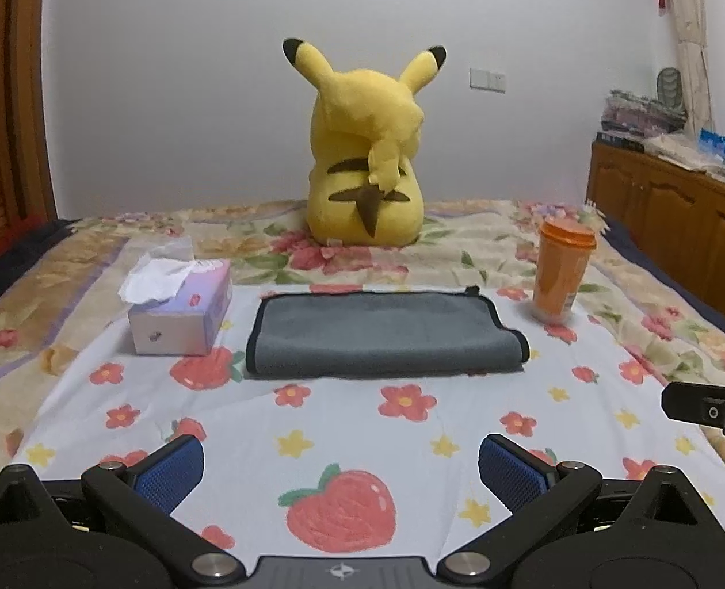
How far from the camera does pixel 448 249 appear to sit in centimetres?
83.5

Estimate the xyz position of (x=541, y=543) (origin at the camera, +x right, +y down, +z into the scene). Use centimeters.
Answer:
(3.3, 4.4, 6.3)

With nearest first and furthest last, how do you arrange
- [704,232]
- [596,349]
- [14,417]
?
[14,417], [596,349], [704,232]

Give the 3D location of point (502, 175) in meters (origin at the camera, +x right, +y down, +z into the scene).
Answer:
(0.650, -0.567, 1.879)

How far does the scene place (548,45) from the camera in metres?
1.606

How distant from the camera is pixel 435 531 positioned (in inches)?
10.27

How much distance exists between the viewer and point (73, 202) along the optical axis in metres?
1.655

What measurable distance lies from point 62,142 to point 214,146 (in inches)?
29.82

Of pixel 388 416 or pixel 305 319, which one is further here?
pixel 305 319

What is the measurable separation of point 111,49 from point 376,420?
191.0cm

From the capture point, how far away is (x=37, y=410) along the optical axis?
1.087ft

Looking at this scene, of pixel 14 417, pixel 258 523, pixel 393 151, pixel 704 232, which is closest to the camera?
pixel 258 523

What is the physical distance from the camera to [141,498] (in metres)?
0.073

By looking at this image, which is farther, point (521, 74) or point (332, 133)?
point (521, 74)

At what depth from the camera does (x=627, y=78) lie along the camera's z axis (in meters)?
1.667

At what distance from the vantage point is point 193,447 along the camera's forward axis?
0.125m

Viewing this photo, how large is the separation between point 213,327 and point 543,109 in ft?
6.147

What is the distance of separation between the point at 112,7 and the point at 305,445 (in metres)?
1.977

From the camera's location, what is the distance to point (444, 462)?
32.3 cm

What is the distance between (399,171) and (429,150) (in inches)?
42.21

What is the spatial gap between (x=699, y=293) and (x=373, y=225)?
1.281m

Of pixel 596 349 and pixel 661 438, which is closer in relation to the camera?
pixel 661 438

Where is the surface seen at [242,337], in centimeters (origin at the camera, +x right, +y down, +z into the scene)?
(-14.0, 4.9, 48.5)
